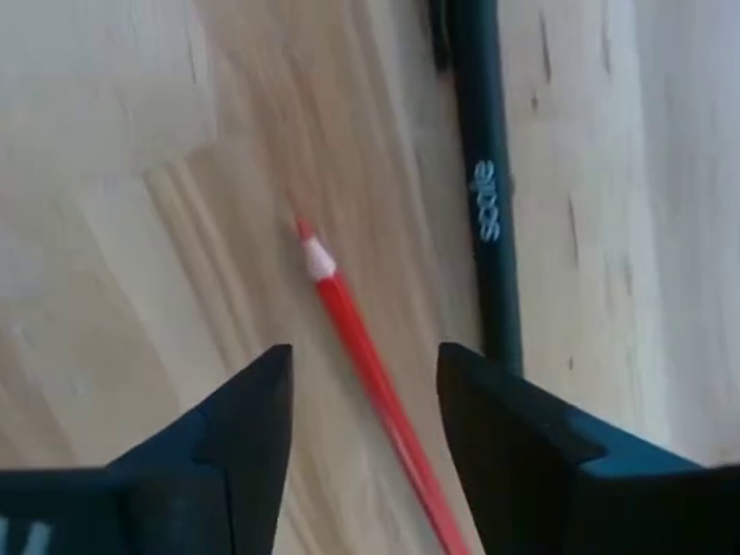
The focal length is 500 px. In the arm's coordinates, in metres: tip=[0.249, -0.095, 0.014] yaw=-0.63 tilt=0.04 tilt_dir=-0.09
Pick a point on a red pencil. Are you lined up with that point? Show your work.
Red pencil: pixel (336, 299)
Going straight down, the gripper lands at: (361, 316)
Error right in the picture ≈ -0.007 m
Error up in the picture ≈ 0.005 m
Picture right, in the arm's axes = (cos(yaw), sin(yaw)) = (cos(-0.63), sin(-0.63)) = (0.808, -0.589)
Picture up, in the arm's axes = (-sin(yaw), cos(yaw)) = (0.589, 0.808)
Move = error right × picture right + error up × picture up = -0.007 × (0.808, -0.589) + 0.005 × (0.589, 0.808) = (-0.003, 0.008) m
Target = tip + move = (0.249, -0.095) + (-0.003, 0.008) = (0.246, -0.087) m
Length of the move = √((-0.003)² + 0.008²) = 0.009 m
Lined up (within 0.02 m)? 0.009 < 0.02, so yes
